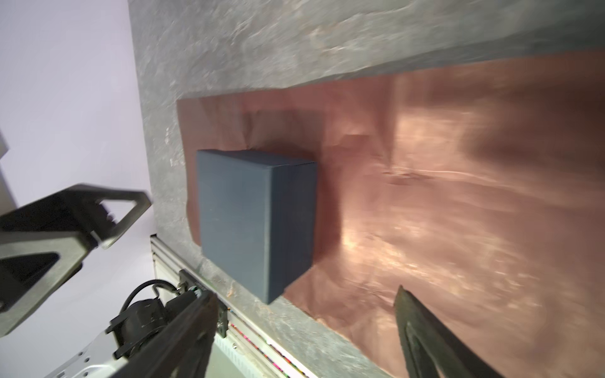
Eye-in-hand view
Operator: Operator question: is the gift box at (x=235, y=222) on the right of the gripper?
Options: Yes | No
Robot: No
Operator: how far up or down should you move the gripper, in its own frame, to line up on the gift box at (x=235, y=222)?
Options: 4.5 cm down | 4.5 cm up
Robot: 4.5 cm down
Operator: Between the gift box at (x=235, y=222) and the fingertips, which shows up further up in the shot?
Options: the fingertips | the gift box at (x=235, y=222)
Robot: the gift box at (x=235, y=222)
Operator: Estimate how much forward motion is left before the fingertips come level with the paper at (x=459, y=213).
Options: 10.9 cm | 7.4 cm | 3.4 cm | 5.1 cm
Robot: 7.4 cm
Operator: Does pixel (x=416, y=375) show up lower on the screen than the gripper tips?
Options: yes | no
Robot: yes
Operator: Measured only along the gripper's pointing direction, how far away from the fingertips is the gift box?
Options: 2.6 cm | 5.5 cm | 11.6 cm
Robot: 11.6 cm
